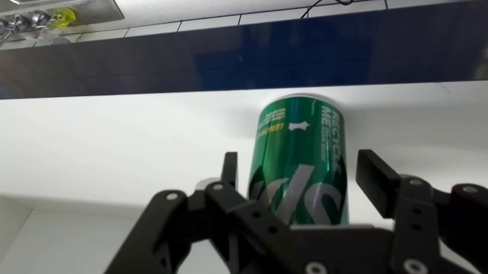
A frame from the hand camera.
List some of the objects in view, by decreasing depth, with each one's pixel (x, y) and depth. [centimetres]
1. yellow plastic knob: [62, 17]; 93.9 cm
2. green soda can: [298, 171]; 14.2 cm

